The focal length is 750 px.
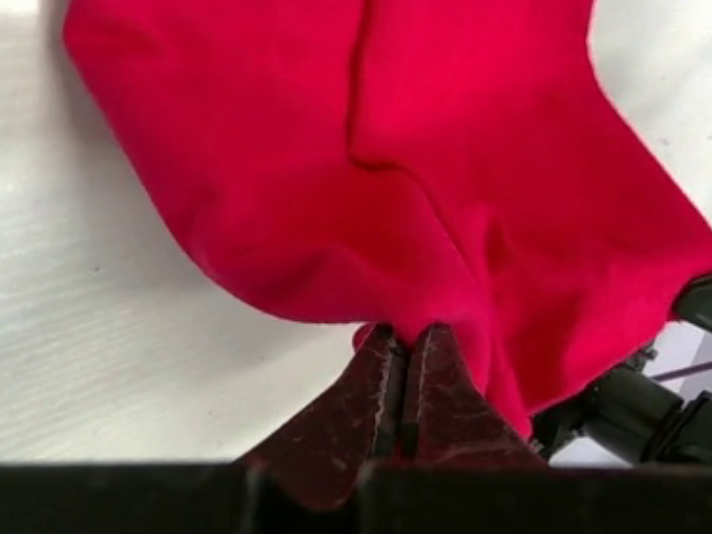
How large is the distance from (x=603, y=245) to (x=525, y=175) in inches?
1.55

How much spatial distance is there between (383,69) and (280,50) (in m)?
0.038

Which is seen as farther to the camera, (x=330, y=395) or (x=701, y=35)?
(x=701, y=35)

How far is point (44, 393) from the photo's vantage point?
0.679 feet

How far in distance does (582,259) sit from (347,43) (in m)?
0.094

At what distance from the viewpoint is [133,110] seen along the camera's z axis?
0.563 ft

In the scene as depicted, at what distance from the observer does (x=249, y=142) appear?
19.3 centimetres

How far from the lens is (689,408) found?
1.628 feet

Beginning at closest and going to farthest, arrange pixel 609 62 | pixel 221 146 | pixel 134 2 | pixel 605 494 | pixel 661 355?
pixel 605 494, pixel 134 2, pixel 221 146, pixel 609 62, pixel 661 355

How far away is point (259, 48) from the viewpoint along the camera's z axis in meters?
0.194

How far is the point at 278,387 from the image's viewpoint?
280 millimetres

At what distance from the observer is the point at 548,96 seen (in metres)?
0.286

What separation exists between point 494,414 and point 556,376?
12.0cm

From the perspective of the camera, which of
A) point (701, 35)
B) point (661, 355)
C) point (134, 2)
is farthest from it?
point (661, 355)

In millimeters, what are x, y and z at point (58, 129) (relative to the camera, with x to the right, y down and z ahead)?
(-66, -31, 174)

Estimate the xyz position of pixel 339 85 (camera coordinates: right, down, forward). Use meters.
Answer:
(-0.004, -0.053, 0.220)

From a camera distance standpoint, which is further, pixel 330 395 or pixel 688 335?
pixel 688 335

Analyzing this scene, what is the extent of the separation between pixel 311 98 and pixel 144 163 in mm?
55

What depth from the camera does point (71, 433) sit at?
22.0cm

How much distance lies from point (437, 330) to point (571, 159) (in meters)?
0.148

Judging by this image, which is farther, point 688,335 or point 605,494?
point 688,335

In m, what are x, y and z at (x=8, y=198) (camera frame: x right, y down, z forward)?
(-0.076, -0.015, 0.174)

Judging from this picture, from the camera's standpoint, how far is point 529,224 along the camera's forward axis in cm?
23.4
